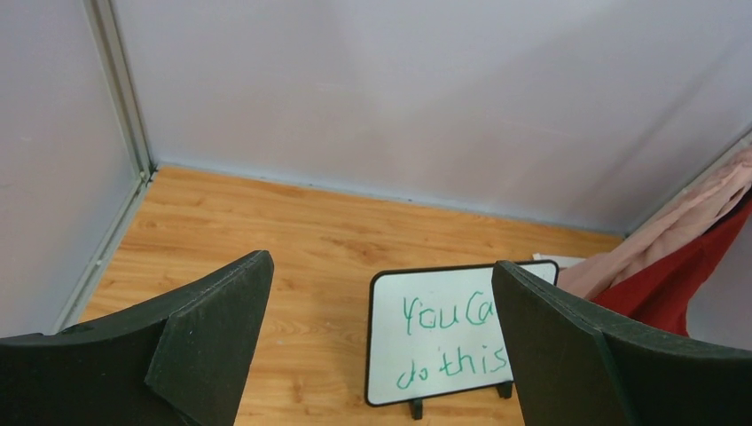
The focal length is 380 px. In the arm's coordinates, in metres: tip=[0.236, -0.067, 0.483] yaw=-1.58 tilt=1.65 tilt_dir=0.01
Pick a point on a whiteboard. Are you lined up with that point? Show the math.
Whiteboard: pixel (437, 351)
Spot straight below the gripper: below the image
Offset right in the image ≈ 0.172 m
Offset up in the image ≈ 0.159 m
Image right, in the arm's axes = (cos(yaw), sin(yaw)) = (cos(-1.58), sin(-1.58)) = (-0.009, -1.000)
Image up, in the arm's axes = (-sin(yaw), cos(yaw)) = (1.000, -0.009)
Move = offset right × image right + offset up × image up = 0.172 × (-0.009, -1.000) + 0.159 × (1.000, -0.009) = (0.157, -0.173) m
Target = tip + move = (0.236, -0.067) + (0.157, -0.173) = (0.393, -0.240) m
Length of the move = √(0.157² + (-0.173)²) = 0.234 m
Lined up (within 0.02 m)? 0.234 ≥ 0.02, so no
